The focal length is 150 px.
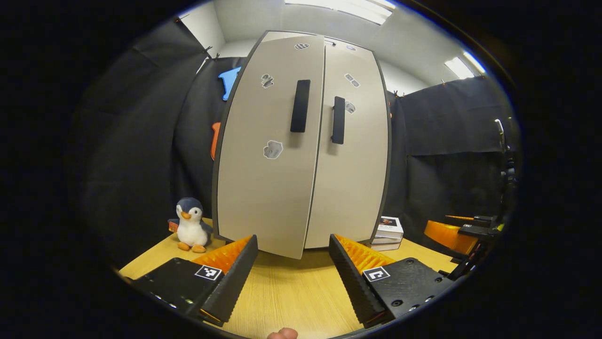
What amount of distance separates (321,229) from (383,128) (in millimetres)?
374

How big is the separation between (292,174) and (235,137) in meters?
0.179

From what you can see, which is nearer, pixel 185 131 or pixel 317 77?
pixel 317 77

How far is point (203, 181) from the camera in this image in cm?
72.4

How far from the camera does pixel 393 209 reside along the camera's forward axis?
109.5 centimetres

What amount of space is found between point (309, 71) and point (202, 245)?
0.681m

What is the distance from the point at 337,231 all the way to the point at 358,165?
197mm

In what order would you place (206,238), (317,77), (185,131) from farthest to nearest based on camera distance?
(185,131), (206,238), (317,77)

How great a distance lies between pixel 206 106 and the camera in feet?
2.386

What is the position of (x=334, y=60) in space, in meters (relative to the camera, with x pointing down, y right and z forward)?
(-0.359, 0.099, 0.306)

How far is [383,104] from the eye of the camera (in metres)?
0.393

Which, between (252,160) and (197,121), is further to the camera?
(197,121)

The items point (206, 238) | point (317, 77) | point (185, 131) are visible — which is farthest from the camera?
point (185, 131)

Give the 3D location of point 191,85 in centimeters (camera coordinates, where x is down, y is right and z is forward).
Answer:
(-64.0, -70.8, 63.1)

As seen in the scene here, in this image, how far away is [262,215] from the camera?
0.316 meters

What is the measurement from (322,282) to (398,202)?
1.107 meters

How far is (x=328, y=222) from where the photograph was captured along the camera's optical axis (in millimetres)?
330

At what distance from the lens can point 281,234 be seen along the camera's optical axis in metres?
0.306

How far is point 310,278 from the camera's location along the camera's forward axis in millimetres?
346

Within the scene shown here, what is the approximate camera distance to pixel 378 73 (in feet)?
1.280

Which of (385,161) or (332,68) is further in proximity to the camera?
(385,161)

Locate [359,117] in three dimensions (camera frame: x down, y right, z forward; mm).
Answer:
(-164, 157, 350)

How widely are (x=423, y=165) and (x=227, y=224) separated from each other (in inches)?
53.99
